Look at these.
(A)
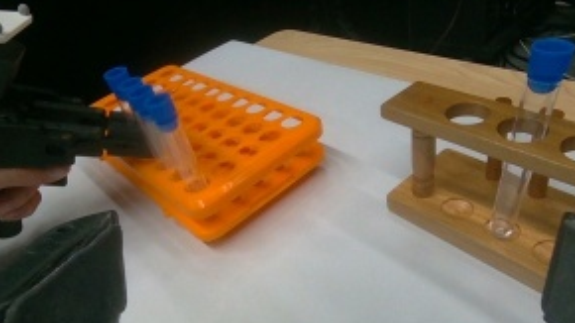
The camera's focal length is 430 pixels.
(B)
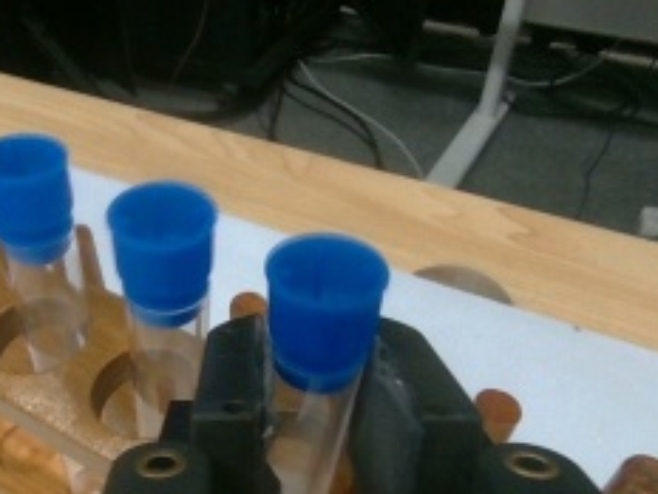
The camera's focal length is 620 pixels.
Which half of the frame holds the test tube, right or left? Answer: left
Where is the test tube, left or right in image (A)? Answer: left
